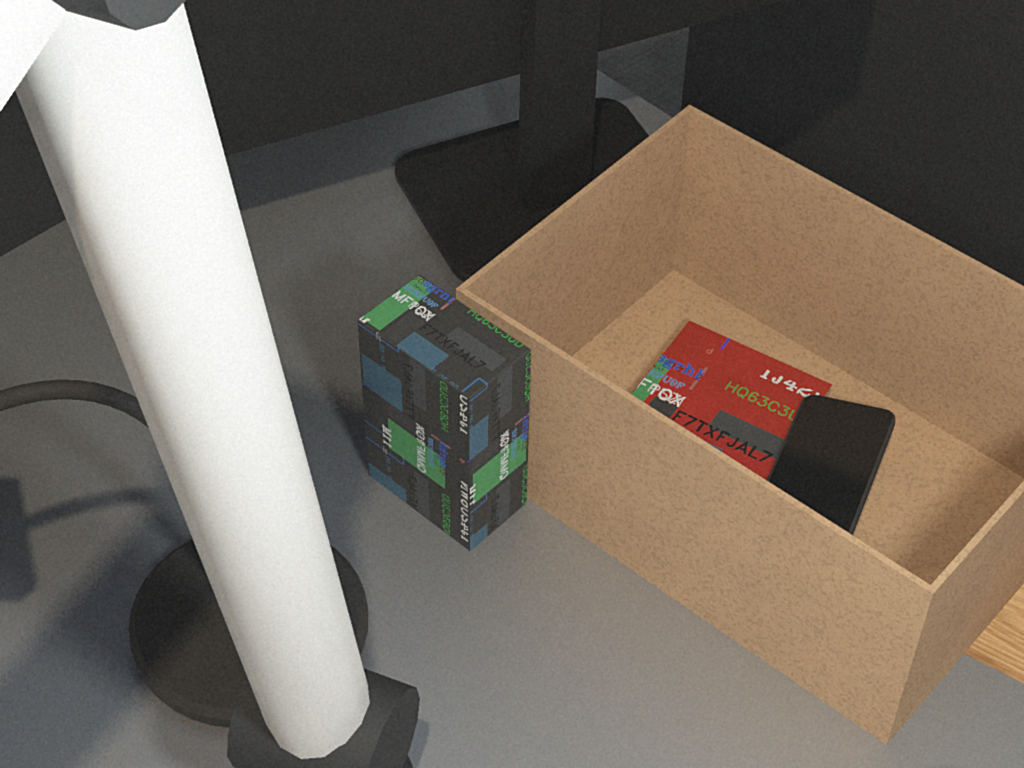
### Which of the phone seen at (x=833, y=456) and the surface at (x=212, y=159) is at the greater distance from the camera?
I think the phone seen at (x=833, y=456).

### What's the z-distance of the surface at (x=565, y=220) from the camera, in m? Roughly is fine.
I'd estimate 1.3 m.

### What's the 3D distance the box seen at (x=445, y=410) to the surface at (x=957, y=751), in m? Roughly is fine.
roughly 0.4 m

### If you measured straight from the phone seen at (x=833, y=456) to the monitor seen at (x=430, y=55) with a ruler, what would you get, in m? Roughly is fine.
Around 0.4 m.

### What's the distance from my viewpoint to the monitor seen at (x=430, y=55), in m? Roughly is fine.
Roughly 1.4 m from the viewpoint.

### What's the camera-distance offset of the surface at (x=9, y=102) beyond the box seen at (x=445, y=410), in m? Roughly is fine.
The gap is 0.2 m.

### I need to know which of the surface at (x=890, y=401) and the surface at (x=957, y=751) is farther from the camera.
The surface at (x=890, y=401), it's more distant.

